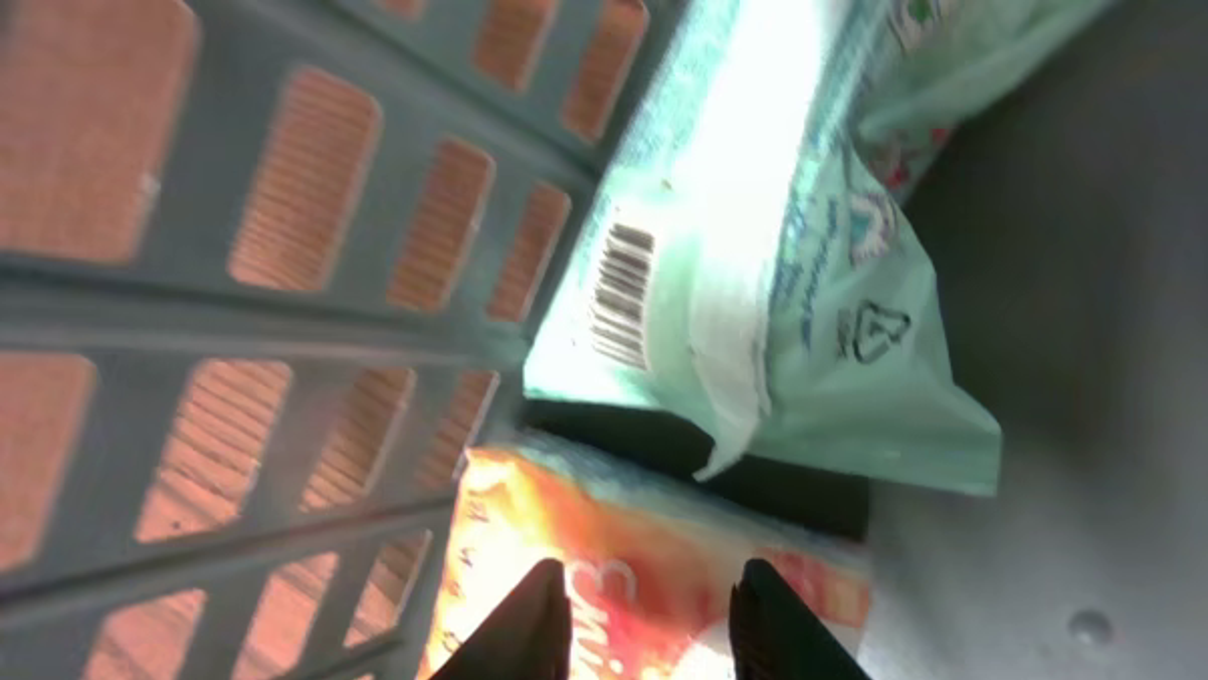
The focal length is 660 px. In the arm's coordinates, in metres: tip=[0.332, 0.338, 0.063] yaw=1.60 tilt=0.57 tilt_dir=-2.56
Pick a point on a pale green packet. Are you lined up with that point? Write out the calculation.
Pale green packet: pixel (734, 294)
Going straight down, the gripper lands at: (659, 577)
Error right in the picture ≈ 0.014 m
Error up in the picture ≈ 0.044 m
Picture right, in the arm's axes = (cos(yaw), sin(yaw)) = (cos(1.60), sin(1.60)) = (-0.029, 1.000)
Picture up, in the arm's axes = (-sin(yaw), cos(yaw)) = (-1.000, -0.029)
Move = error right · picture right + error up · picture up = 0.014 · (-0.029, 1.000) + 0.044 · (-1.000, -0.029) = (-0.044, 0.013) m
Target = tip + move = (0.332, 0.338) + (-0.044, 0.013) = (0.288, 0.351) m
Length of the move = √((-0.044)² + 0.013²) = 0.046 m
Lined up (within 0.02 m)? 0.046 ≥ 0.02, so no
